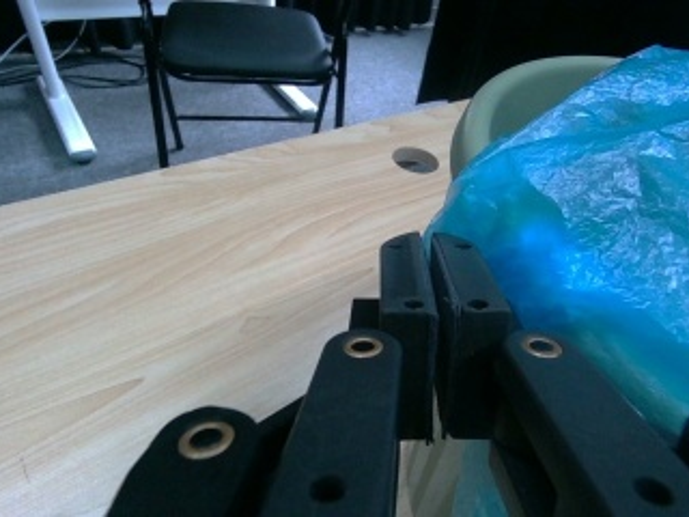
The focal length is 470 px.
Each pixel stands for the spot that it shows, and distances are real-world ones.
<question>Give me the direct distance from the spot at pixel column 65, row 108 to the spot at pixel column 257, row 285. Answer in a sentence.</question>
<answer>A string stretched from the spot at pixel column 65, row 108 to the spot at pixel column 257, row 285 would measure 149.2 cm.</answer>
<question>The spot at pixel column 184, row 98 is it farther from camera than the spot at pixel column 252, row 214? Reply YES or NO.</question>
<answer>YES</answer>
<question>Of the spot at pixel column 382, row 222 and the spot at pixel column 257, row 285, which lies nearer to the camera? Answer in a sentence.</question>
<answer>From the camera's viewpoint, the closer of the spot at pixel column 382, row 222 and the spot at pixel column 257, row 285 is the spot at pixel column 257, row 285.</answer>
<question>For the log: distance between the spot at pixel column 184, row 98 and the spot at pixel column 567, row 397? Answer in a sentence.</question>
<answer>The 3D distance between the spot at pixel column 184, row 98 and the spot at pixel column 567, row 397 comes to 184.2 cm.</answer>
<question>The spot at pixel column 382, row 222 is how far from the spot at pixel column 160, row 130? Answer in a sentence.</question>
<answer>distance from the spot at pixel column 160, row 130 to the spot at pixel column 382, row 222 is roughly 85.4 cm</answer>
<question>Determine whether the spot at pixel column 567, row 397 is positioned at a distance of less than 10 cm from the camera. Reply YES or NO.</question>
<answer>YES</answer>
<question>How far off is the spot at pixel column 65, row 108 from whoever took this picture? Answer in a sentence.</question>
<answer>The camera is separated from the spot at pixel column 65, row 108 by 150.7 cm.</answer>
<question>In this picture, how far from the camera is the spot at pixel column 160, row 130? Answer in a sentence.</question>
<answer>The spot at pixel column 160, row 130 is at a depth of 108.8 cm.</answer>
